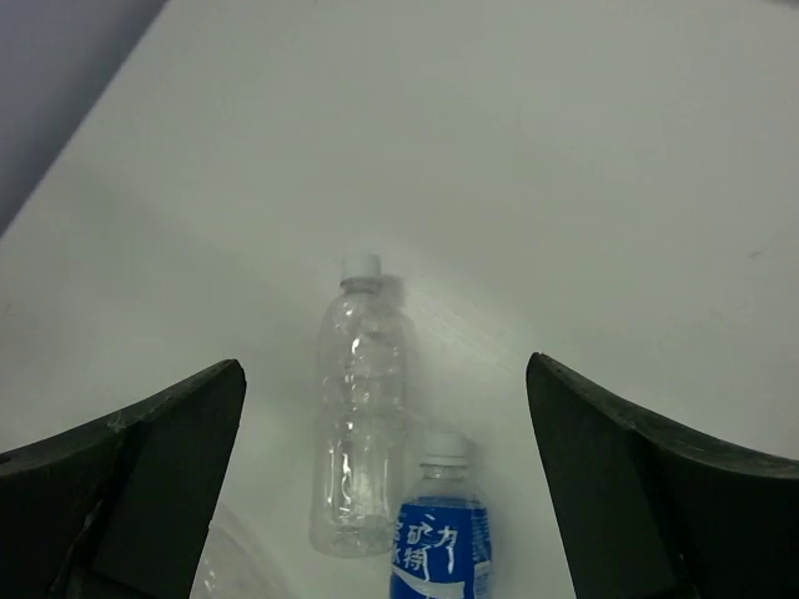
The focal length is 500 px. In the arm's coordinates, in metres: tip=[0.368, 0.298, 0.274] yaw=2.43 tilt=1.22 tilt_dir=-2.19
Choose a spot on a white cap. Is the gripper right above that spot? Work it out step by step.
White cap: at (445, 448)
Going straight down, the gripper lands at: (476, 430)
Error right in the image ≈ -0.017 m
Error up in the image ≈ -0.014 m
Image right, in the arm's axes = (cos(yaw), sin(yaw)) = (cos(2.43), sin(2.43)) = (-0.757, 0.653)
Image up, in the arm's axes = (-sin(yaw), cos(yaw)) = (-0.653, -0.757)
Move = error right × image right + error up × image up = -0.017 × (-0.757, 0.653) + (-0.014) × (-0.653, -0.757) = (0.022, -0.001) m
Target = tip + move = (0.368, 0.298) + (0.022, -0.001) = (0.390, 0.297) m
Length of the move = √(0.022² + (-0.001)²) = 0.022 m
Lined up (within 0.02 m)? 0.022 ≥ 0.02, so no
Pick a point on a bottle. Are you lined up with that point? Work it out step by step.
Bottle: at (356, 498)
Going straight down, the gripper lands at: (476, 430)
Error right in the image ≈ -0.093 m
Error up in the image ≈ -0.046 m
Image right, in the arm's axes = (cos(yaw), sin(yaw)) = (cos(2.43), sin(2.43)) = (-0.757, 0.653)
Image up, in the arm's axes = (-sin(yaw), cos(yaw)) = (-0.653, -0.757)
Move = error right × image right + error up × image up = -0.093 × (-0.757, 0.653) + (-0.046) × (-0.653, -0.757) = (0.100, -0.026) m
Target = tip + move = (0.368, 0.298) + (0.100, -0.026) = (0.468, 0.272) m
Length of the move = √(0.100² + (-0.026)²) = 0.103 m
Lined up (within 0.02 m)? 0.103 ≥ 0.02, so no
